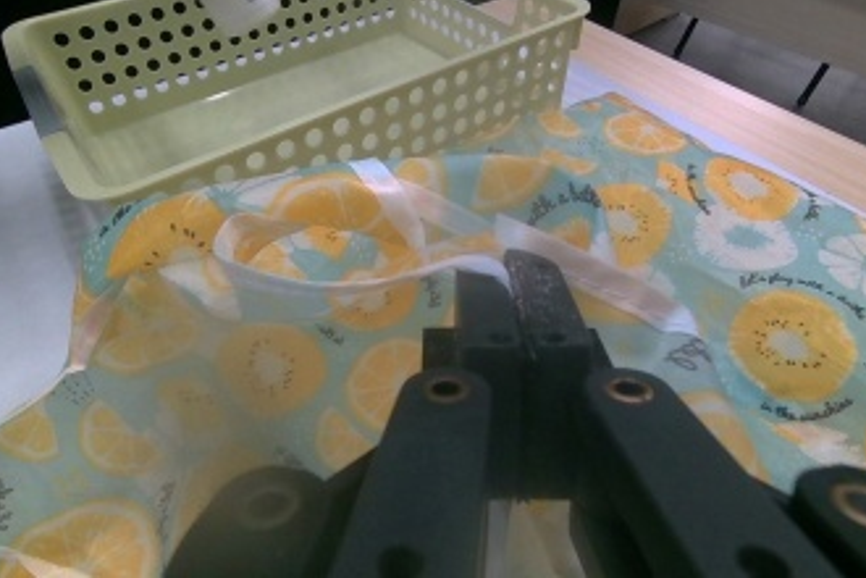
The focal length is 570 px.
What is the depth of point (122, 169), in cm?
37.3
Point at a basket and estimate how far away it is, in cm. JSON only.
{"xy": [206, 124], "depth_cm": 40.9}
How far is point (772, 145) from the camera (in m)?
0.399
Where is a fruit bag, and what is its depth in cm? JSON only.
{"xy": [793, 334], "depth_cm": 25.1}
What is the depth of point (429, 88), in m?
0.298
